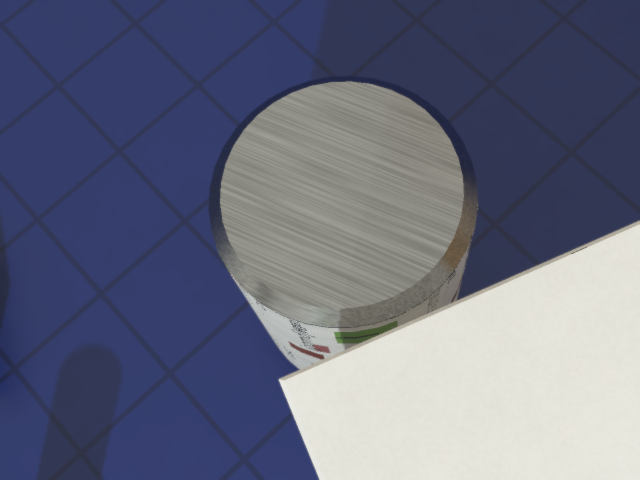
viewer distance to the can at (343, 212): 231 millimeters
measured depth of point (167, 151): 364 millimeters
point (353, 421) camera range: 147 millimeters
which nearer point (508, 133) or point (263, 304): Point (263, 304)
